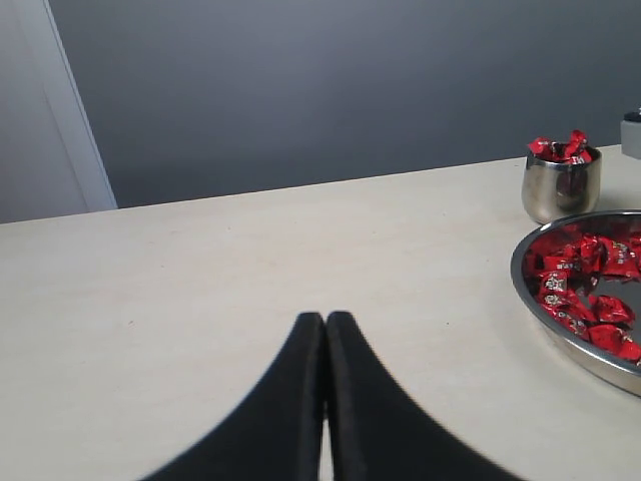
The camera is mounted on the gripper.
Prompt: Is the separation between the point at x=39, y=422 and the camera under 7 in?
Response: No

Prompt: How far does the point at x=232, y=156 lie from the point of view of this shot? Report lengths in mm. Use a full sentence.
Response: The point at x=232, y=156 lies at roughly 944 mm from the camera.

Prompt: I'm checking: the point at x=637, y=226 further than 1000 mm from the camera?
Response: No

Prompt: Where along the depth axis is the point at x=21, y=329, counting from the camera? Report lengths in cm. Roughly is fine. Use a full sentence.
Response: The point at x=21, y=329 lies at roughly 48 cm from the camera.

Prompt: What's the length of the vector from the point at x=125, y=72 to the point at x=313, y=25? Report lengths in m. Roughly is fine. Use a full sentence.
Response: Going straight from the point at x=125, y=72 to the point at x=313, y=25 covers 0.34 m.

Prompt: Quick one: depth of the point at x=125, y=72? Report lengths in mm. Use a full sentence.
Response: The point at x=125, y=72 lies at roughly 861 mm from the camera.

